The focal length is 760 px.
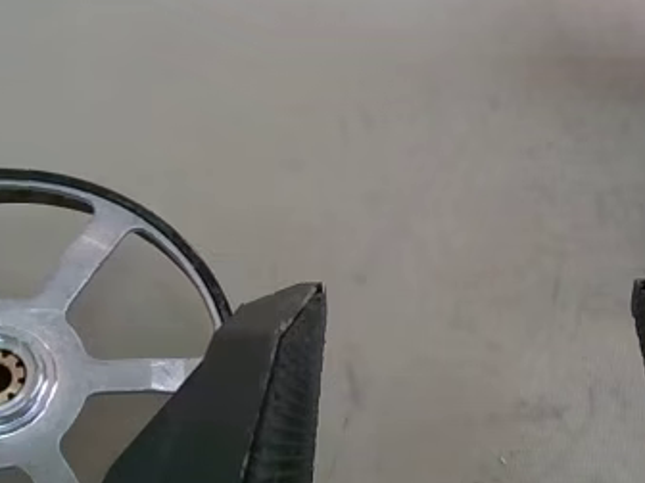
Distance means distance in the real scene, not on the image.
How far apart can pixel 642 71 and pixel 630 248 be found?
7.0 centimetres

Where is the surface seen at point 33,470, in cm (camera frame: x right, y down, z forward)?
(-4.8, 3.8, 13.2)

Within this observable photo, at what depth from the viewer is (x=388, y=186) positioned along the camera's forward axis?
7.71 inches

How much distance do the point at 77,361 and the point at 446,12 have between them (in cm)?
15.8

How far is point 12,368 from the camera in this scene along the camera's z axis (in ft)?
0.447

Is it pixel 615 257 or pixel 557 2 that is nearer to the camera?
pixel 615 257

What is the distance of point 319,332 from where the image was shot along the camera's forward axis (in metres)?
0.117

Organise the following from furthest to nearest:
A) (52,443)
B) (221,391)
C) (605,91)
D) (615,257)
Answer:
(605,91)
(615,257)
(52,443)
(221,391)

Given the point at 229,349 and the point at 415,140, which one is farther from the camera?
the point at 415,140

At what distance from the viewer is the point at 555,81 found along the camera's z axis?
0.723 feet

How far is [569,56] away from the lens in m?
0.228

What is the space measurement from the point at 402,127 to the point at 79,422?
0.360 ft

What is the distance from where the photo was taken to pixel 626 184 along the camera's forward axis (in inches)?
7.78

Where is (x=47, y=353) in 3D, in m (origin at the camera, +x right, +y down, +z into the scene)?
(-0.048, 0.020, 0.139)

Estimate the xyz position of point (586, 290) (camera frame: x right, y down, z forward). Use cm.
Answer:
(6.3, 1.2, 17.7)

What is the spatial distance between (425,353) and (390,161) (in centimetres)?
5.7

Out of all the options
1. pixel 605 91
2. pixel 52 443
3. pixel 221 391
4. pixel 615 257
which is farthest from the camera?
pixel 605 91

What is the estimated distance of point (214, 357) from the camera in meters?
0.080

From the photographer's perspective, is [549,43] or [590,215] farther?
[549,43]

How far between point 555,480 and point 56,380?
9.7 cm

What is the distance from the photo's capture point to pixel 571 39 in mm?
232

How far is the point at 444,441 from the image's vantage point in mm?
155

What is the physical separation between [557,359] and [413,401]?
0.034m
